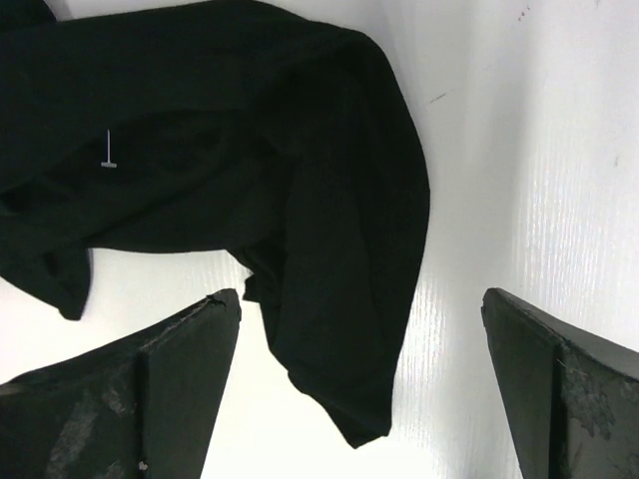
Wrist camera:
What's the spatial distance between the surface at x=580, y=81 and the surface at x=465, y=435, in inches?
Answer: ~10 in
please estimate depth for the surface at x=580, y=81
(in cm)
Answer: ~23 cm
